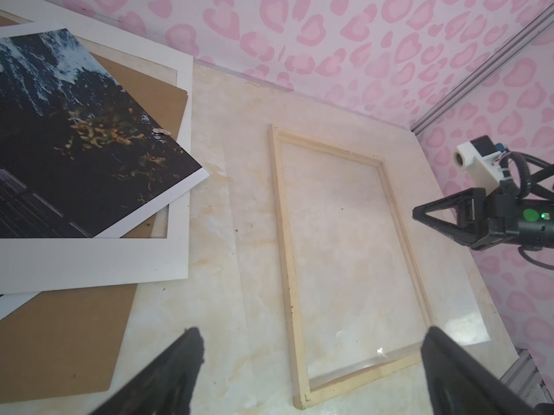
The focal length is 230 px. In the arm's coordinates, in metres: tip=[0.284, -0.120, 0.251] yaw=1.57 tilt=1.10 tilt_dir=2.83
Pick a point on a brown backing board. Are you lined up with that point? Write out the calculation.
Brown backing board: pixel (55, 343)
Going straight down, the gripper lands at: (201, 354)
Error right in the picture ≈ -0.130 m
Error up in the picture ≈ 0.008 m
Picture right, in the arm's axes = (cos(yaw), sin(yaw)) = (cos(1.57), sin(1.57)) = (0.001, 1.000)
Picture up, in the arm's axes = (-sin(yaw), cos(yaw)) = (-1.000, 0.001)
Move = error right * picture right + error up * picture up = -0.130 * (0.001, 1.000) + 0.008 * (-1.000, 0.001) = (-0.008, -0.130) m
Goal = tip + move = (0.284, -0.120) + (-0.008, -0.130) = (0.276, -0.250) m
Length of the move = sqrt((-0.008)^2 + (-0.130)^2) = 0.130 m
Lined up (within 0.02 m)? 0.130 >= 0.02, so no
